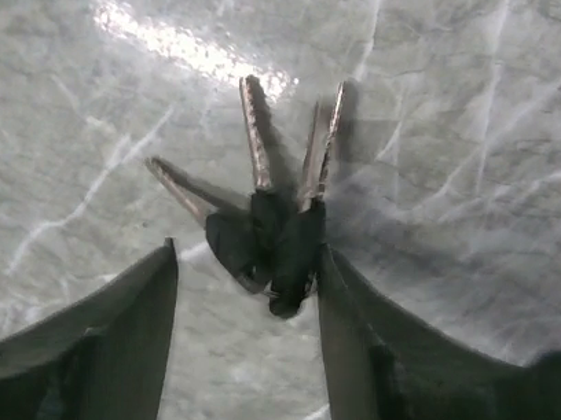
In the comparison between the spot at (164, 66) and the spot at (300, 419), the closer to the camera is the spot at (164, 66).
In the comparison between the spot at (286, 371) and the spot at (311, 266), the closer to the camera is the spot at (311, 266).
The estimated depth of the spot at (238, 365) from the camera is 0.216 m.
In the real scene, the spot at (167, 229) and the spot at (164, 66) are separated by 0.061 m, point to point.
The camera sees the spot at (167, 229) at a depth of 0.204 m.
